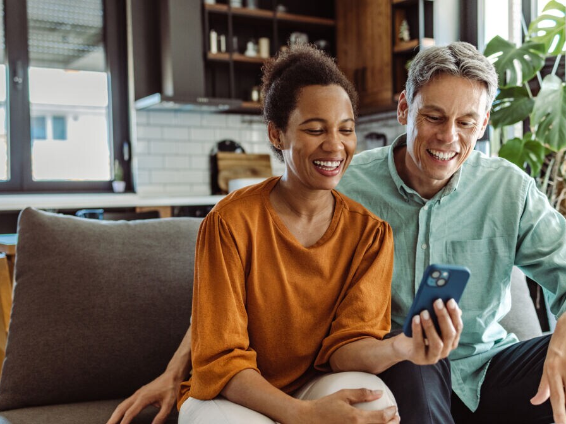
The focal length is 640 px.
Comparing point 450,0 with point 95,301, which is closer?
point 95,301

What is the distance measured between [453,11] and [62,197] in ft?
10.1

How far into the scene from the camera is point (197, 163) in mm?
5461

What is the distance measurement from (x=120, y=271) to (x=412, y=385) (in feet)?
2.87

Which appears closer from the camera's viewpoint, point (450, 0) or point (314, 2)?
point (450, 0)

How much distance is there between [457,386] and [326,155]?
26.4 inches

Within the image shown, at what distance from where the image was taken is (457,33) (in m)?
3.43

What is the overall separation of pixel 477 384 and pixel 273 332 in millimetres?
571

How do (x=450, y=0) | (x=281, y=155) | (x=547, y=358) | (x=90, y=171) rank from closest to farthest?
1. (x=547, y=358)
2. (x=281, y=155)
3. (x=450, y=0)
4. (x=90, y=171)

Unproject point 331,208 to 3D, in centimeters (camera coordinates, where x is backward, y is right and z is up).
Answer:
(-148, 11, 1)

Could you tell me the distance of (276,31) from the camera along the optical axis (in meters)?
5.67

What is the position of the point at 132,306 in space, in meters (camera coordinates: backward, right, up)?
(-1.73, -0.40, -0.26)

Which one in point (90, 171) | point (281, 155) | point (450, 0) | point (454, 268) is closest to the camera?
point (454, 268)

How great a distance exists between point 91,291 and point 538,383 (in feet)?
3.73

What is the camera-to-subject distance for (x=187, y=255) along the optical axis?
1.84 metres

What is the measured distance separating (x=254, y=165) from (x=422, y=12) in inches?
73.4

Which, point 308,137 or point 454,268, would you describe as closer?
point 454,268

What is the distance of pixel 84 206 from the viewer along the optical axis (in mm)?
4420

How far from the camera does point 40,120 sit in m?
5.02

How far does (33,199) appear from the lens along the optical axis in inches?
185

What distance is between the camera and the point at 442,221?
164 cm

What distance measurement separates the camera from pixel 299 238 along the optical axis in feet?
4.68

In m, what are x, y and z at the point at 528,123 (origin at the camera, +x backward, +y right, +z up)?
(-3.85, 1.49, 0.54)
